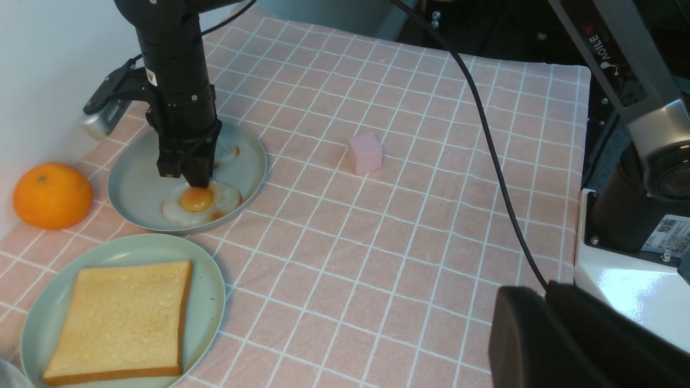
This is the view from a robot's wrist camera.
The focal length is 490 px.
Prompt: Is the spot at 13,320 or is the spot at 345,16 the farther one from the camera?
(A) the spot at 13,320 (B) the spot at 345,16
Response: (B)

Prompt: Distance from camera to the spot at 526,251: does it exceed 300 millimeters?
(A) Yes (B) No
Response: (A)

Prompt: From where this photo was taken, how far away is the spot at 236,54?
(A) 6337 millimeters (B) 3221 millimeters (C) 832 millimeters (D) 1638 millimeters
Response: (C)

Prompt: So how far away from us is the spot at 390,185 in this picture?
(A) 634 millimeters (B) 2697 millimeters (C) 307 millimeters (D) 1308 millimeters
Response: (A)

